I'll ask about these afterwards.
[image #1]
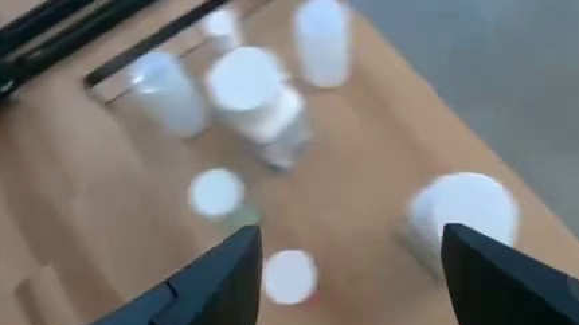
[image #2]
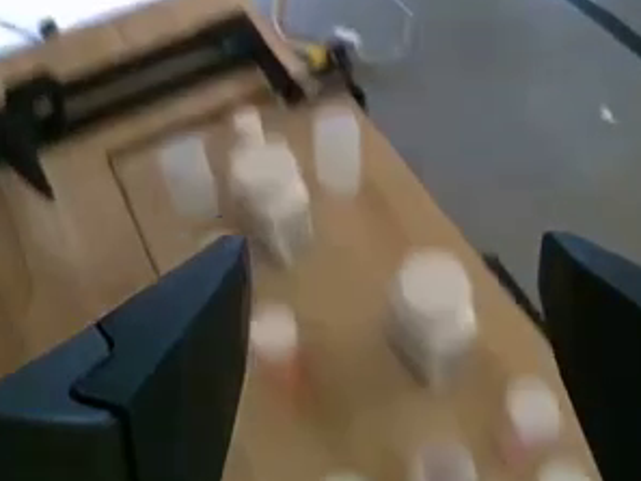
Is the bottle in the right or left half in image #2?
right
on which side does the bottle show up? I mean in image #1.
left
